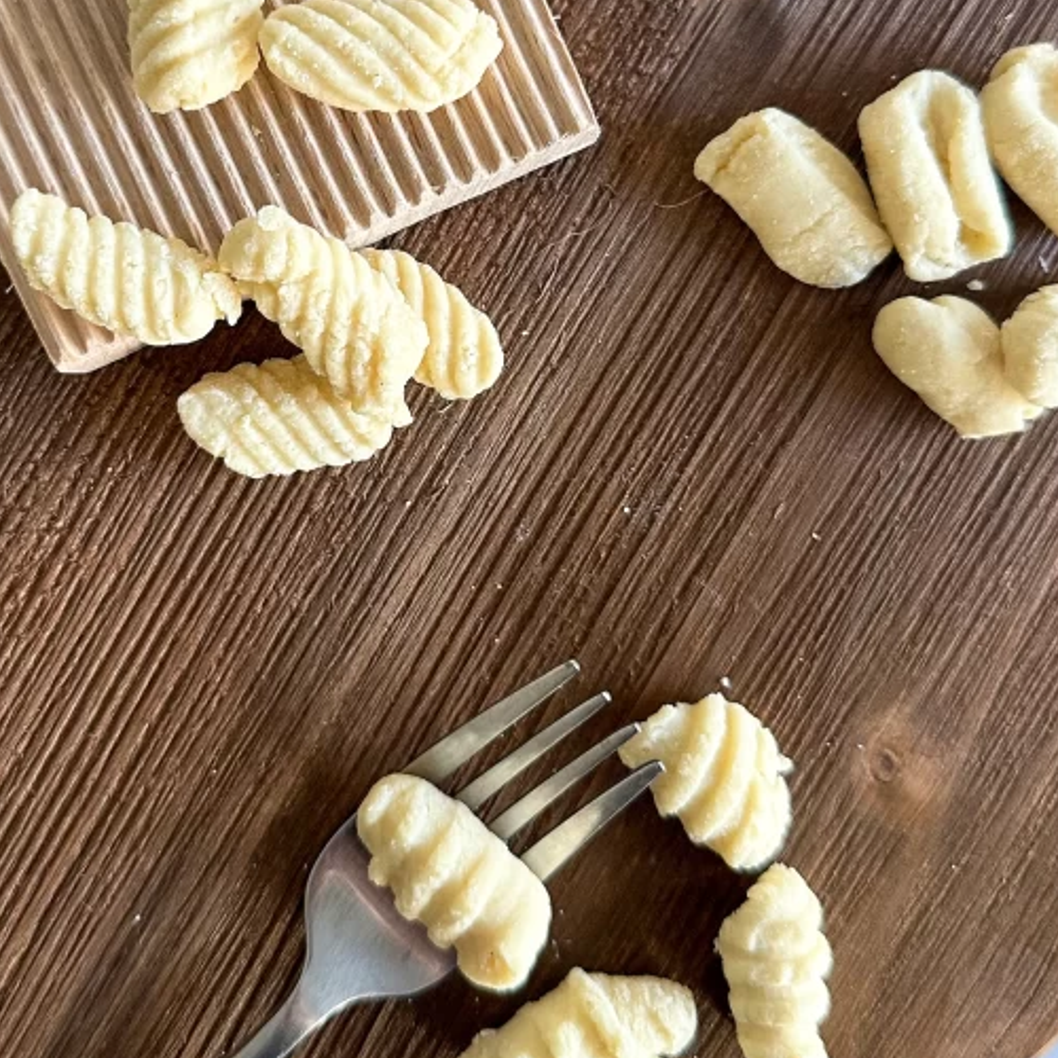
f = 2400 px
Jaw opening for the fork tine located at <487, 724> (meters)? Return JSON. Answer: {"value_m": 0.004}
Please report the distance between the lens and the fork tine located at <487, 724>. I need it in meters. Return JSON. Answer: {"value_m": 0.379}
